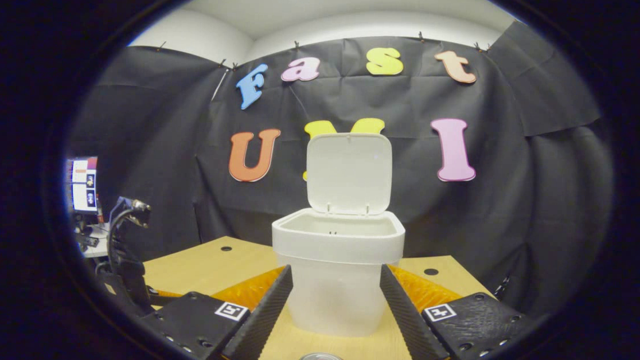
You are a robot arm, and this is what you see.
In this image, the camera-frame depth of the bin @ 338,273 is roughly 9 in.
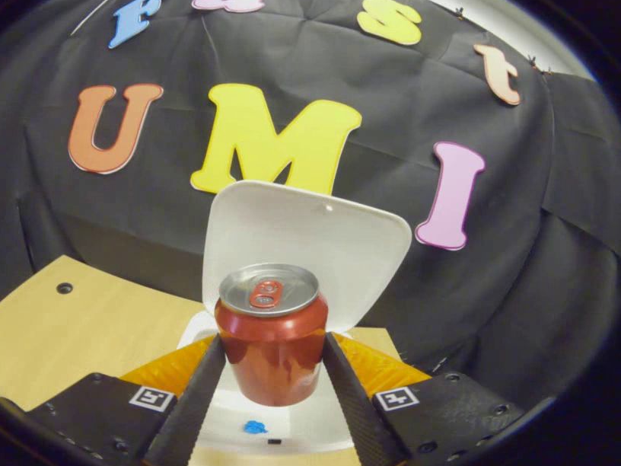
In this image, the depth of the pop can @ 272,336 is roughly 4 in.
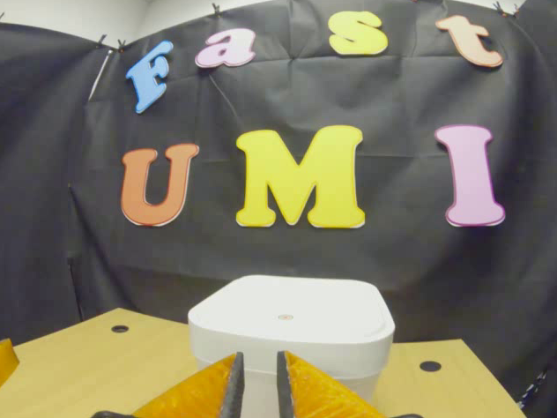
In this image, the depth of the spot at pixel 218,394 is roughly 3 in.
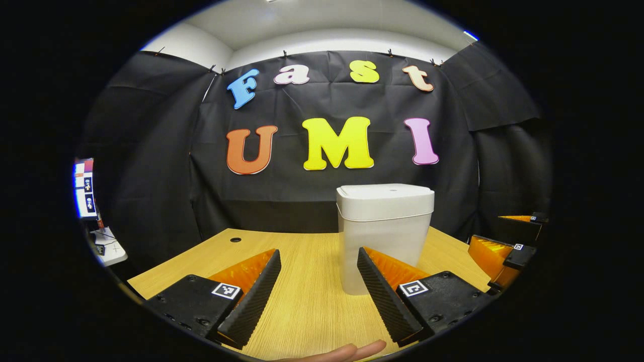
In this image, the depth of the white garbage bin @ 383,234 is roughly 10 in.
